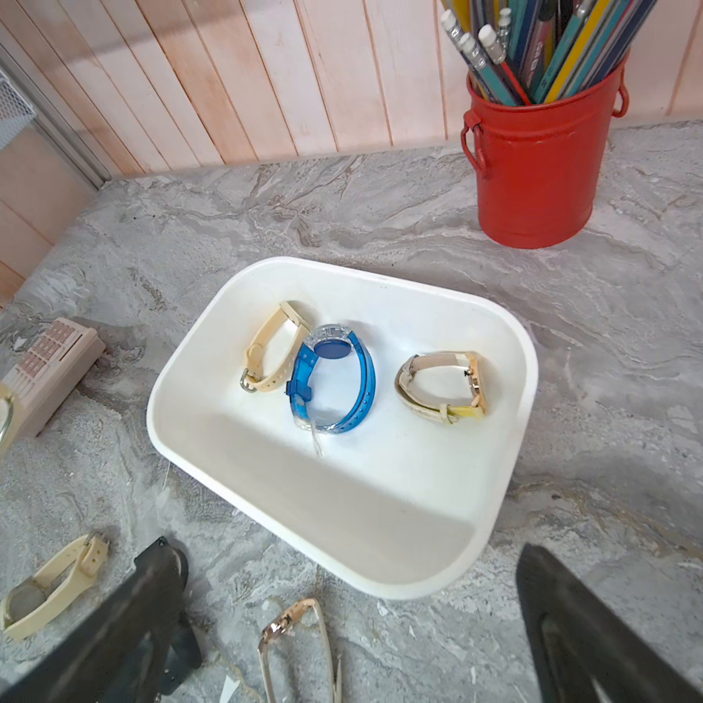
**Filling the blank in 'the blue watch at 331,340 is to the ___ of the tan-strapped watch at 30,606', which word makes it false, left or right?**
left

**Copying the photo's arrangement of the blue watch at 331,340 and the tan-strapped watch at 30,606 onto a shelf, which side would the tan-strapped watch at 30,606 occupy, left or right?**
left

